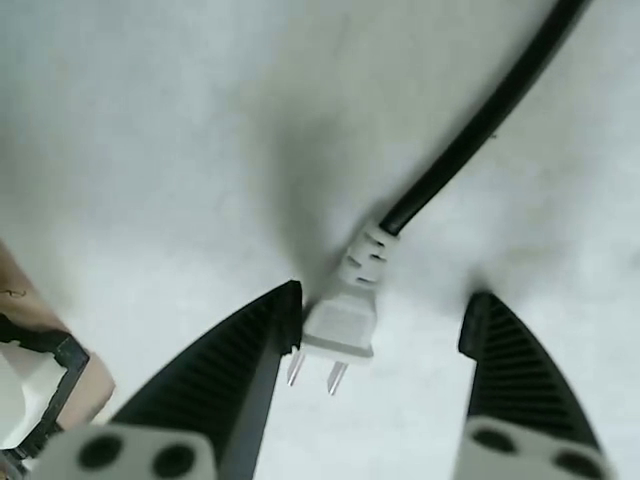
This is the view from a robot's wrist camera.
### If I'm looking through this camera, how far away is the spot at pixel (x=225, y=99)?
10.8 cm

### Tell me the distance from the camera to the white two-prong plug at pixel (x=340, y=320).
12.9 cm

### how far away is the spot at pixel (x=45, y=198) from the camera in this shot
13.4 cm

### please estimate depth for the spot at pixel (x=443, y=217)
11.5 cm

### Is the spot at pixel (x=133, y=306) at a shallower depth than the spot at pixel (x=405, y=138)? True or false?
false

